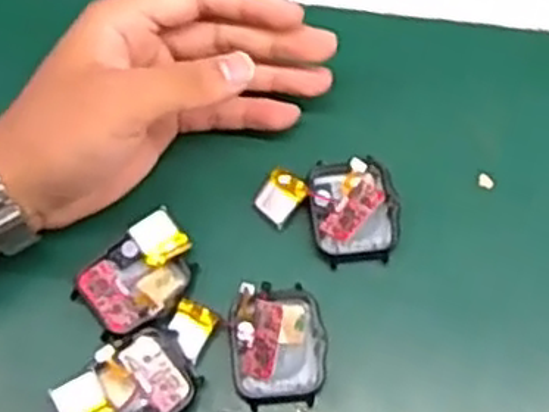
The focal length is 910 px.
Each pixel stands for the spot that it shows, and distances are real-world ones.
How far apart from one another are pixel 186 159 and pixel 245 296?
0.072m

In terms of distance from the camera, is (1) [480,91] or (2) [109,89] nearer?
(2) [109,89]

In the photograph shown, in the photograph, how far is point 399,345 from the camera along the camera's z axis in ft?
1.290

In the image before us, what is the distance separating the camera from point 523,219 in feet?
1.332

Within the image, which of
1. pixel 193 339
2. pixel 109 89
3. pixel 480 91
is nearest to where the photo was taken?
pixel 109 89

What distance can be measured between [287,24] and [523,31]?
0.138 meters

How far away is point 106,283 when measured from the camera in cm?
39.2

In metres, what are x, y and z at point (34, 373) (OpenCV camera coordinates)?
(-0.099, 0.068, 0.385)

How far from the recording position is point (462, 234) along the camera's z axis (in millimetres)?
405

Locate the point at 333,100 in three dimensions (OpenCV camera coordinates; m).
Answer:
(0.028, -0.050, 0.425)

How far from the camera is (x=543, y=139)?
0.419 m

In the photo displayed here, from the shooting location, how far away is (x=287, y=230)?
0.405 metres

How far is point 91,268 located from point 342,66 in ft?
0.488

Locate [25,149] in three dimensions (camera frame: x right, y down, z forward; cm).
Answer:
(-9.6, -2.2, 35.2)

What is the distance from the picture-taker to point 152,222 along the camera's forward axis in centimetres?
39.2

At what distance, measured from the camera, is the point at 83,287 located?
39.0 centimetres

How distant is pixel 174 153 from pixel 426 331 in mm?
136

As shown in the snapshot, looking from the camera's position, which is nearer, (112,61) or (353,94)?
(112,61)

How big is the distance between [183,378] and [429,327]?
106 mm

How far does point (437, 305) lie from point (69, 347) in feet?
0.513

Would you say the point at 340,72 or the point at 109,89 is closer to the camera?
the point at 109,89

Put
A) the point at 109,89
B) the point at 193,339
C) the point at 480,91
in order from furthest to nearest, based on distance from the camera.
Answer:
the point at 480,91
the point at 193,339
the point at 109,89

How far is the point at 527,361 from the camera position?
1.275 ft
